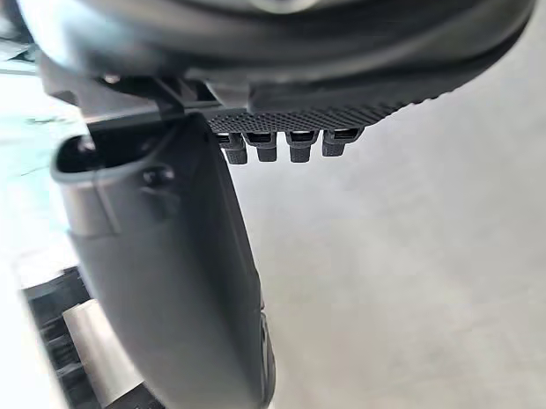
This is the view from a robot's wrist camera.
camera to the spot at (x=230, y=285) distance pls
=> 62 mm
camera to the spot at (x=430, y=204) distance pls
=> 659 mm
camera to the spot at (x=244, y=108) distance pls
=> 73 mm
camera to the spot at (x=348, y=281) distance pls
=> 887 mm
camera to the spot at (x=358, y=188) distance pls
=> 792 mm
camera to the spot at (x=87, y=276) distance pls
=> 51 mm
